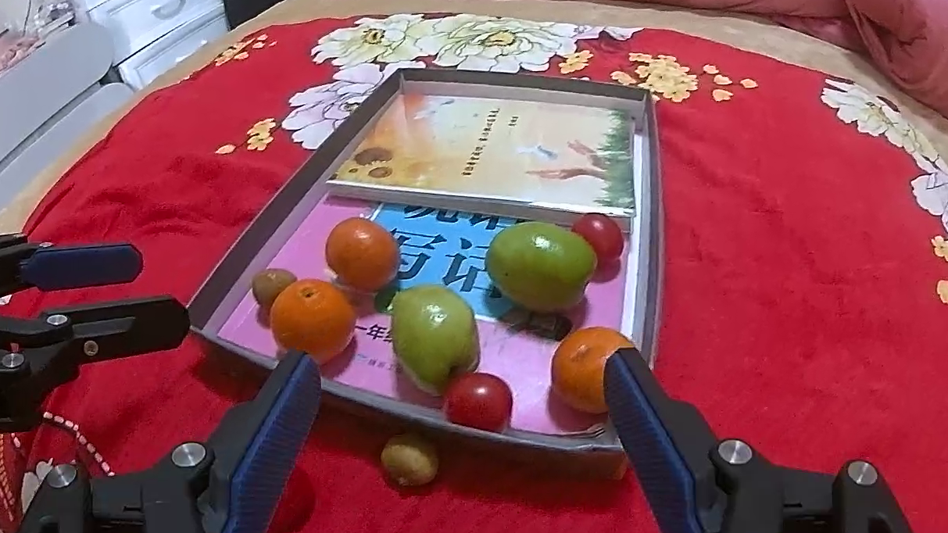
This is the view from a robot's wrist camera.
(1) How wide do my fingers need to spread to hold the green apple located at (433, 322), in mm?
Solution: ~37 mm
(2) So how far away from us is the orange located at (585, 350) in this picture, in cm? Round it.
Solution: ~19 cm
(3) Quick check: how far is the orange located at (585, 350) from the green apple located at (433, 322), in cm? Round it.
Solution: ~6 cm
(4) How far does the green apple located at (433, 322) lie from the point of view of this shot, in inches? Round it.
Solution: ~8 in
